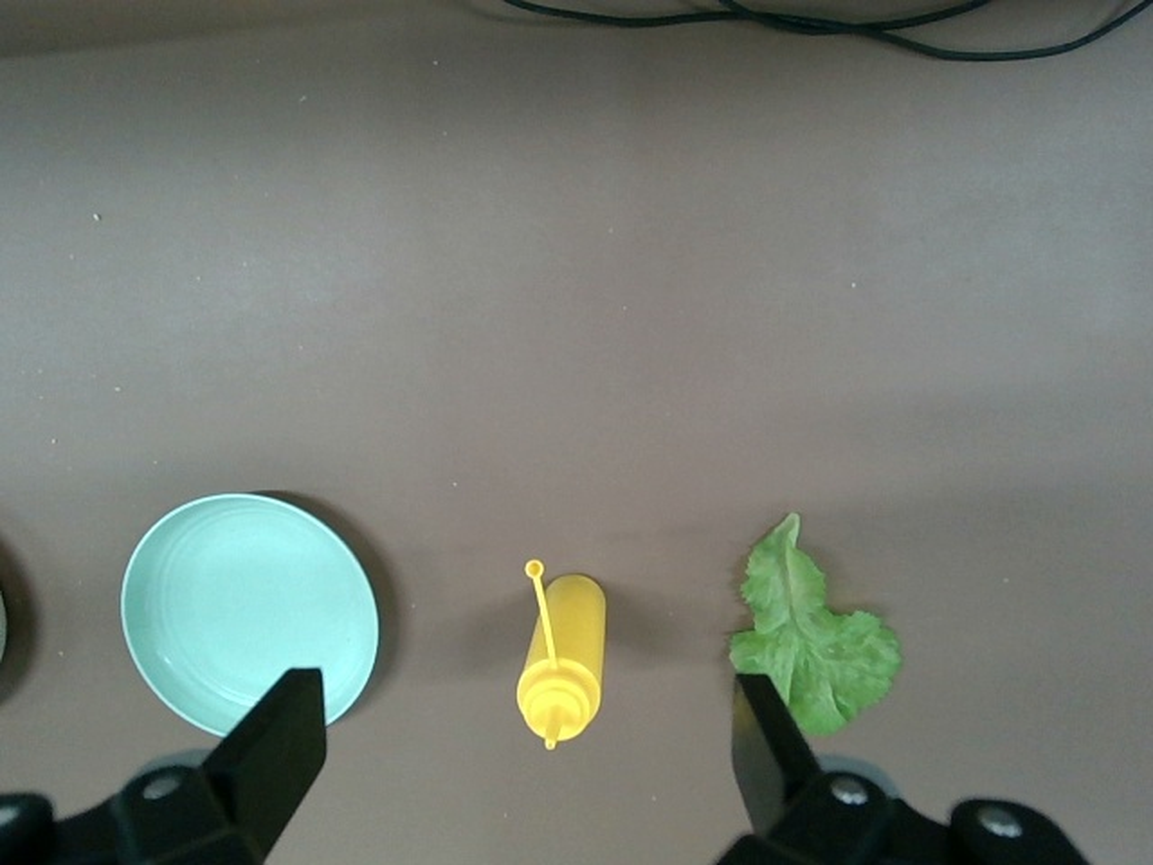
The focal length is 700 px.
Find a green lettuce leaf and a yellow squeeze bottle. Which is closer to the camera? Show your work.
Green lettuce leaf: pixel (831, 662), depth ≈ 51.5 cm
Yellow squeeze bottle: pixel (559, 689), depth ≈ 38.2 cm
Comparison: 38.2 < 51.5
Closer to the camera: yellow squeeze bottle
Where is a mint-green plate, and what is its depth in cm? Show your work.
Location: (242, 593)
Opposite edges: (122, 626), (371, 597)
Apparent size = √((371 - 122)² + (626 - 597)²) = 251 px
Real size ≈ 19.6 cm
Depth = focal length × real size / apparent size = 700 × 19.6 / 251 = 54.7 cm
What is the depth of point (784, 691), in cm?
52.0
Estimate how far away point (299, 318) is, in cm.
50.6
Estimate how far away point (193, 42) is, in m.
0.480
